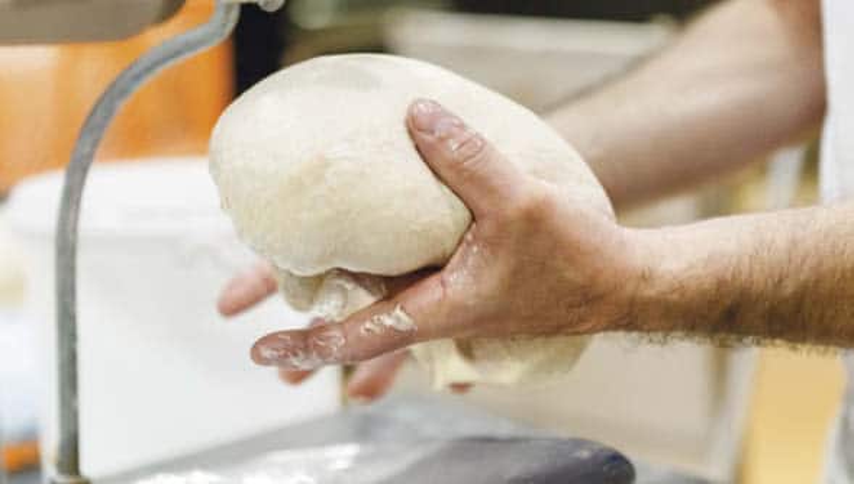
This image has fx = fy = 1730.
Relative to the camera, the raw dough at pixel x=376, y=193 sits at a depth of 89.7 centimeters.
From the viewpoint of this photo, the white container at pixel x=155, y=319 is 132.4 centimeters away.
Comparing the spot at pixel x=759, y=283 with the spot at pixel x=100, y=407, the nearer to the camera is the spot at pixel x=759, y=283.
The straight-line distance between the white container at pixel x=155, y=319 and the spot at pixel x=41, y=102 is 35.4 centimeters.
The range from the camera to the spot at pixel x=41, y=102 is 158.6 centimeters.
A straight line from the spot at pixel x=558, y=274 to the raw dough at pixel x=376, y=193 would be 10.4 centimeters long.
